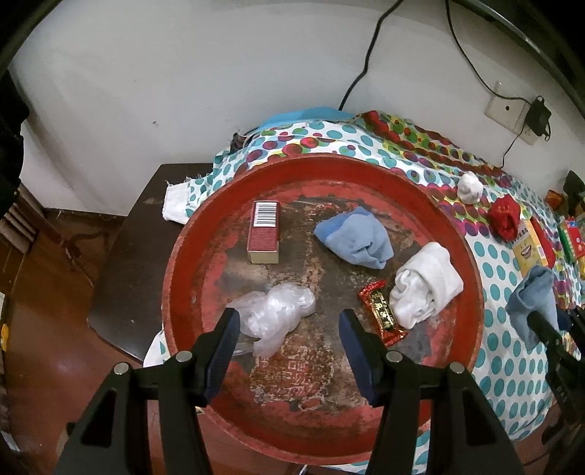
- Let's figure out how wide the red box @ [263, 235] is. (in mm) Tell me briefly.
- The red box @ [263, 235] has a width of 30 mm.
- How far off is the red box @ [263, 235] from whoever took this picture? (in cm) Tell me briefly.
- In camera coordinates, the red box @ [263, 235] has a depth of 21.9 cm.
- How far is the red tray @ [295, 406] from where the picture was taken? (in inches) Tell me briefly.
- The red tray @ [295, 406] appears at a camera distance of 6.6 in.
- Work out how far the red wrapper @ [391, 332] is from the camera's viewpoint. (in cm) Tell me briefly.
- Relative to the camera, the red wrapper @ [391, 332] sits at a depth of 18.4 cm.
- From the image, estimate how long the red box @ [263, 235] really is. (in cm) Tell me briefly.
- Taking its longest dimension, the red box @ [263, 235] measures about 6.8 cm.
